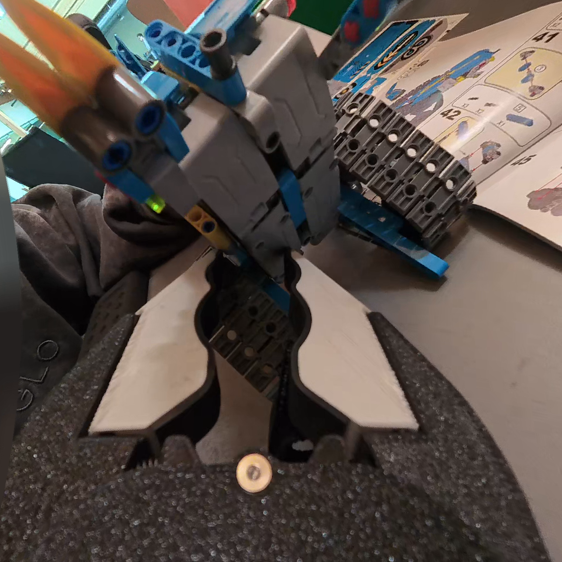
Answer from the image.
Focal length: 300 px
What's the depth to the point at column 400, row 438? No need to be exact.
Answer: 6 cm
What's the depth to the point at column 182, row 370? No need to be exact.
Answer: 7 cm
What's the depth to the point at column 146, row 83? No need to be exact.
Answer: 9 cm
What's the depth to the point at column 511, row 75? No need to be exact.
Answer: 19 cm
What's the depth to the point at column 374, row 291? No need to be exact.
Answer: 19 cm
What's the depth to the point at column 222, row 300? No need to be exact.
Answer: 16 cm
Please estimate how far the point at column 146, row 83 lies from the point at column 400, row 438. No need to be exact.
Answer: 11 cm
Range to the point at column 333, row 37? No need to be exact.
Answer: 9 cm
